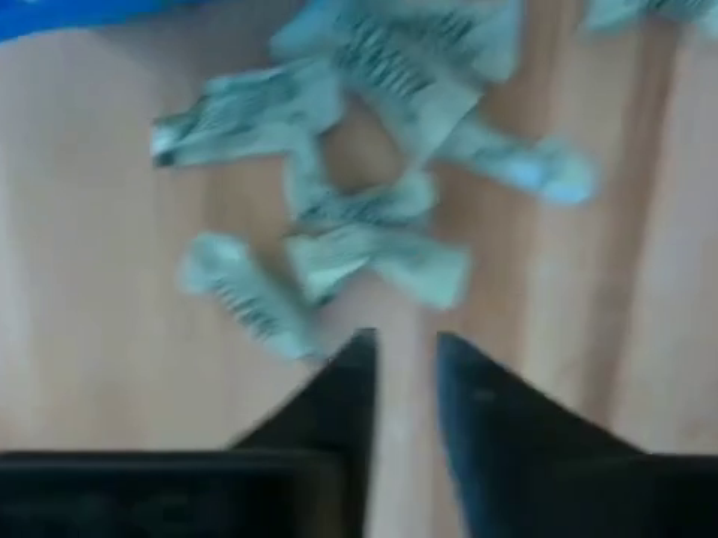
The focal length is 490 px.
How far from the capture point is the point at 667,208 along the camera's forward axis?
17.8 cm

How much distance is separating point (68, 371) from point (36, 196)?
61 mm

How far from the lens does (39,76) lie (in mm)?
148

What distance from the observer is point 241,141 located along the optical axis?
0.505 ft

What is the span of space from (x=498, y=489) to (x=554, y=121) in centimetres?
13.3

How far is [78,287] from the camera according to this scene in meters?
0.164

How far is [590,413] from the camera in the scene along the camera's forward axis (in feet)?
0.645

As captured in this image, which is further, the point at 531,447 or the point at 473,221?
the point at 473,221

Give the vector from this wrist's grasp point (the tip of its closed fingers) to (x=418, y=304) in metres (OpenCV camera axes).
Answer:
(0.009, -0.007, 0.068)

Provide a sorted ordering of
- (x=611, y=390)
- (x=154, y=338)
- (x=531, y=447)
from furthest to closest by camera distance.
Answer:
(x=611, y=390) → (x=154, y=338) → (x=531, y=447)

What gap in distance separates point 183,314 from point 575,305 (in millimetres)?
145

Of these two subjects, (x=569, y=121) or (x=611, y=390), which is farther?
(x=611, y=390)

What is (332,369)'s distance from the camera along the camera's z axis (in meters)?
0.087

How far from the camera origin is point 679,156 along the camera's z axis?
0.569 feet

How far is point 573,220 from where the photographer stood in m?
0.176

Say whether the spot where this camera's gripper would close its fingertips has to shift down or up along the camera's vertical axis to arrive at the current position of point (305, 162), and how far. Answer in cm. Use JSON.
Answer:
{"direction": "up", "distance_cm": 5.4}

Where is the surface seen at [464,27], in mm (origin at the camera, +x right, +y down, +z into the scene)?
(31, -71, 142)

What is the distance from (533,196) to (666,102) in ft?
0.188

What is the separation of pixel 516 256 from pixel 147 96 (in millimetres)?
136

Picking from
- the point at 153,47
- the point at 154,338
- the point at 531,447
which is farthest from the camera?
the point at 154,338

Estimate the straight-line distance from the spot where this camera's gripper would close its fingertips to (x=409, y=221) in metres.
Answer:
0.058

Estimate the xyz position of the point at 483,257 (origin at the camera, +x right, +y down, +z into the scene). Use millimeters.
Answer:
(46, -4, 176)

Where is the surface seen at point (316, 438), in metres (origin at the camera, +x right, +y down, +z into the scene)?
(-0.005, 0.022, 0.062)

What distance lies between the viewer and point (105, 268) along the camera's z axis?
0.536 feet

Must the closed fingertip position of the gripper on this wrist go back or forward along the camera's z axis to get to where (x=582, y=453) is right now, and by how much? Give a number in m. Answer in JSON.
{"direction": "back", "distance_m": 0.052}

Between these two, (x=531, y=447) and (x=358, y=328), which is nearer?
(x=531, y=447)

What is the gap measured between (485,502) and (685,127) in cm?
16.0
